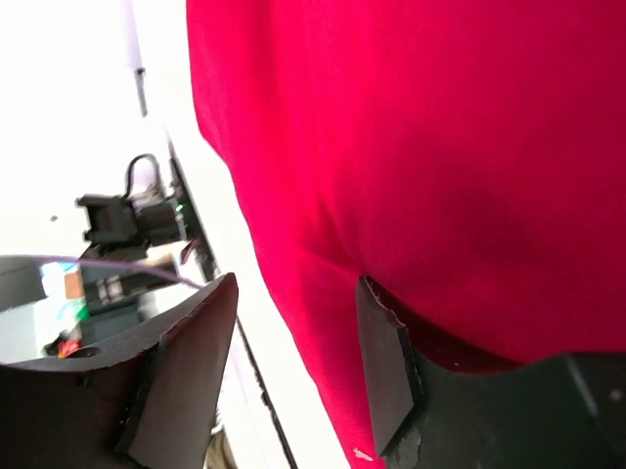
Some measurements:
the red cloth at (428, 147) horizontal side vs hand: right
